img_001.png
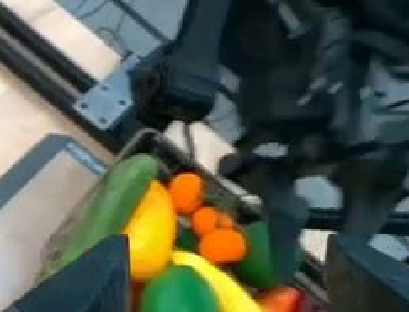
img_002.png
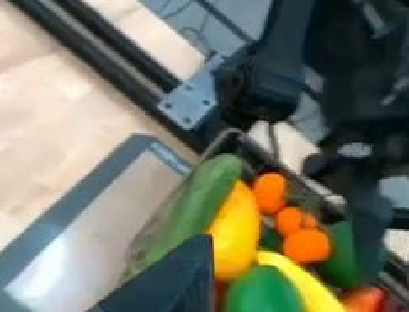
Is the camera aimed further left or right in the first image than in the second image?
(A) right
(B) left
A

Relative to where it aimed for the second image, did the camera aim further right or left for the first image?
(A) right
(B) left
A

